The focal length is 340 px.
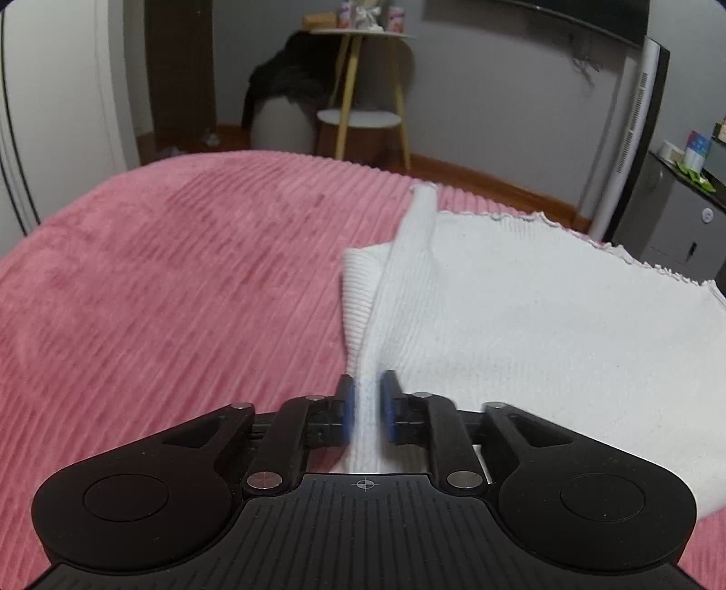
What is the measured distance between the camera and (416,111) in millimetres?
1524

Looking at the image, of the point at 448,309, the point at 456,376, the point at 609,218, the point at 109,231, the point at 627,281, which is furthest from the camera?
the point at 609,218

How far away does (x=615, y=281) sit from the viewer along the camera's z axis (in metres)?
0.231

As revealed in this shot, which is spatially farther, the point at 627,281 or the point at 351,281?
the point at 627,281

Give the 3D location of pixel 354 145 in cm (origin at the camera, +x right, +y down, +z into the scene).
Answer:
(-5.0, -72.3, 150.4)

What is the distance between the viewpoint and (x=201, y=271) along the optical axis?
9.53 inches

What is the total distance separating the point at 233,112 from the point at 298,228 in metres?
2.300

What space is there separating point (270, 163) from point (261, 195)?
0.088 metres

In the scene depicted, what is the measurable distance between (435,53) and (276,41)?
0.970 m

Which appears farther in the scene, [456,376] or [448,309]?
[448,309]

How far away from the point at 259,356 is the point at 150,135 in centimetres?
327.5

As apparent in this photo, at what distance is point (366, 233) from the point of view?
28.4cm

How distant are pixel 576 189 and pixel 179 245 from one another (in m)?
1.720

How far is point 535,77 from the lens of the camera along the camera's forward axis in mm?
1158

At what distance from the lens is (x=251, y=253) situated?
259mm

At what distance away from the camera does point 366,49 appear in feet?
4.459

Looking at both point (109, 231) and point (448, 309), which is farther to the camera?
point (109, 231)

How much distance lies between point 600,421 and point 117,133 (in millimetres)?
1446

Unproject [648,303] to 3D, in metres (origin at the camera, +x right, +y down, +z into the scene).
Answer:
(0.244, 0.005, 0.217)

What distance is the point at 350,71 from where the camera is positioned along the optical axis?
115.1cm

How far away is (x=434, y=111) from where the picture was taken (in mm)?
1485

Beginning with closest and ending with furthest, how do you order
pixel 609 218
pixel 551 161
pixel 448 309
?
pixel 448 309, pixel 609 218, pixel 551 161

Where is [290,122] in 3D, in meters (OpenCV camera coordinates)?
(-0.358, -0.837, 1.448)
